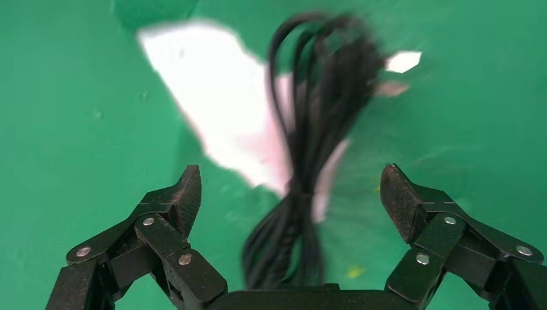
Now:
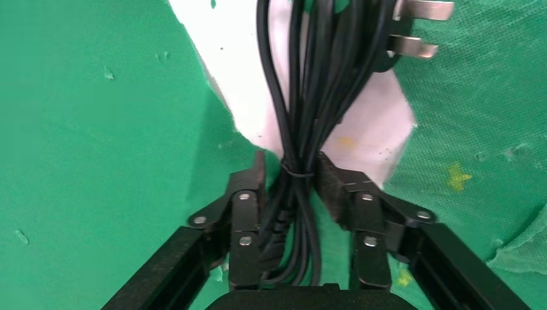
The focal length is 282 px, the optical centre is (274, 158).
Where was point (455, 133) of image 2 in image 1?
[390, 140]
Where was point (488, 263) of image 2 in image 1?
hidden
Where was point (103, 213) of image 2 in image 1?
[98, 222]
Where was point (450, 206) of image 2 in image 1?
hidden
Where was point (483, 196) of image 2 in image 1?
hidden
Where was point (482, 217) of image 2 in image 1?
hidden
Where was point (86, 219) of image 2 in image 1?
[82, 229]
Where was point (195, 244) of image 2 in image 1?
on the gripper
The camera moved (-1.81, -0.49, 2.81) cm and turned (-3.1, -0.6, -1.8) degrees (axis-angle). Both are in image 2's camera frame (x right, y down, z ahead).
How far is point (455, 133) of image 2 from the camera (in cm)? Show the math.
Match in image 1: (390, 140)
Lens distortion: small
With the camera's turn undone = (390, 140) rotated by (3.1, 0.6, 1.8) degrees = (395, 128)
Parallax in x = 395 - 455 = -60 px
Pixels from centre = 395 - 274 = 121 px
Depth = (focal length * move right - pixels from centre * move ahead) / parallax = (282 * (-1.81) - 121 * 2.81) / (-60) = (-510.42 - 340.01) / (-60) = -850.43 / (-60) = 14.2 cm
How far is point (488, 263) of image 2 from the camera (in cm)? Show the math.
Match in image 1: hidden, so can't triangulate
Estimated depth ~ 15.6 cm
